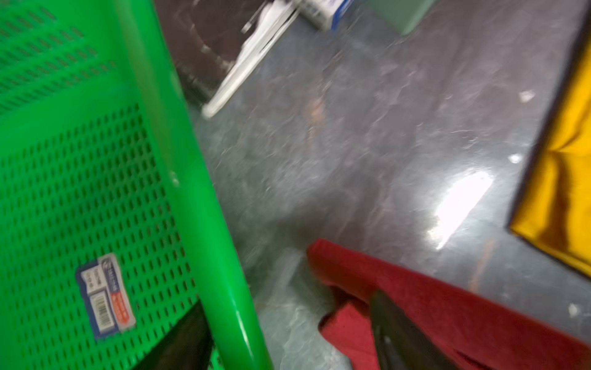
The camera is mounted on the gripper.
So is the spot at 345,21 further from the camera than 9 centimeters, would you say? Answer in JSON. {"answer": true}
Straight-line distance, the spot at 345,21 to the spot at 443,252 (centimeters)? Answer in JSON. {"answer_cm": 19.2}
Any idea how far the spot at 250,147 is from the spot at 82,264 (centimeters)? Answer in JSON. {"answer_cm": 15.7}
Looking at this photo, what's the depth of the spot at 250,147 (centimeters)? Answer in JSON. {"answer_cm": 17.0}
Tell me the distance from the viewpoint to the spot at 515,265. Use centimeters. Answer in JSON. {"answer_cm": 16.0}
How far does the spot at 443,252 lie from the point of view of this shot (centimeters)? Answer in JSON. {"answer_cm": 16.2}
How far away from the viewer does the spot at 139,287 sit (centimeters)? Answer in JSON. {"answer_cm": 14.6}
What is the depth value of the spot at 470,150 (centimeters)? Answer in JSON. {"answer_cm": 16.5}
